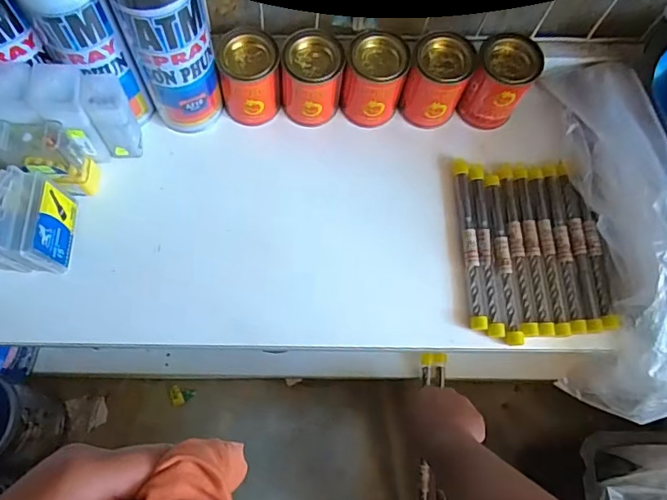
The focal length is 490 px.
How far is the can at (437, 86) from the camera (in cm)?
46.4
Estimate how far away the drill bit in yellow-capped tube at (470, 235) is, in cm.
44.5
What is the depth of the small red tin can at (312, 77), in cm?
46.2
